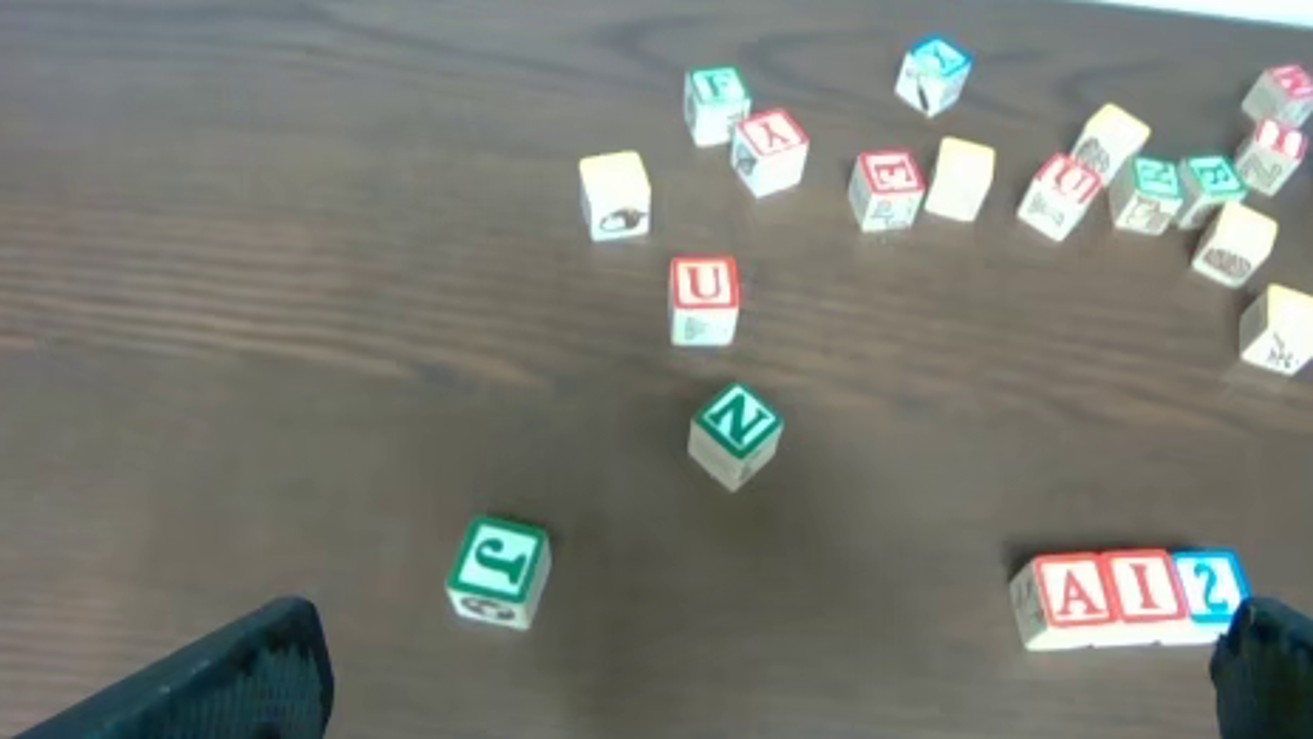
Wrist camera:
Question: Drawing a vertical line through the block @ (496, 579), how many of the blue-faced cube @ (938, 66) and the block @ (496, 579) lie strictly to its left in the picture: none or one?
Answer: none

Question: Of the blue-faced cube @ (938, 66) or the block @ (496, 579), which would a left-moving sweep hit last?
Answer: the block

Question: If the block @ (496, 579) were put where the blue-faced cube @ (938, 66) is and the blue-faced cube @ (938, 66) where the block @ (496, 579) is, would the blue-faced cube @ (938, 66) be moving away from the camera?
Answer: no

